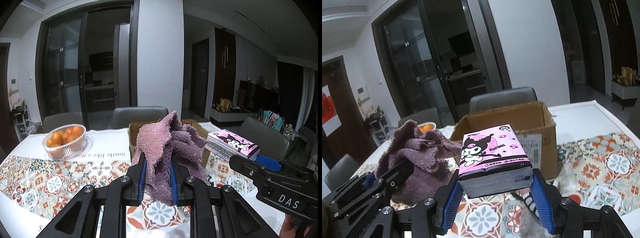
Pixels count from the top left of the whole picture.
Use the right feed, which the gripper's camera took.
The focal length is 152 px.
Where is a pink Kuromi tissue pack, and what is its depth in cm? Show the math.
Position in the image: (492, 152)
Endpoints: (459, 169), (526, 154)
Size in pixels = √((526 − 459)² + (169 − 154)²) = 69 px
Physical size ≈ 4.9 cm
Depth = focal length × physical size ÷ size in pixels = 152 × 4.9 ÷ 69 = 10.8 cm
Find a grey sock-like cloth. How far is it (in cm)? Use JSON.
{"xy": [533, 222], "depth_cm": 24.1}
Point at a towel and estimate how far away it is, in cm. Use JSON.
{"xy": [416, 155], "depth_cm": 14.1}
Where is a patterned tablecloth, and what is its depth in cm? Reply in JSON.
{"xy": [614, 161], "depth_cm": 31.5}
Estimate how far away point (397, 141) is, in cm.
14.3
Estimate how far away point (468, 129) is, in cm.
45.1
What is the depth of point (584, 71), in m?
2.932
